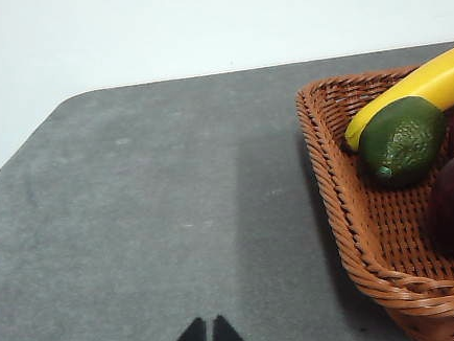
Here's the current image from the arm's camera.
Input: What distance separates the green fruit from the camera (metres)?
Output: approx. 0.329 m
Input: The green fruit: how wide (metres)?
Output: approx. 0.053 m
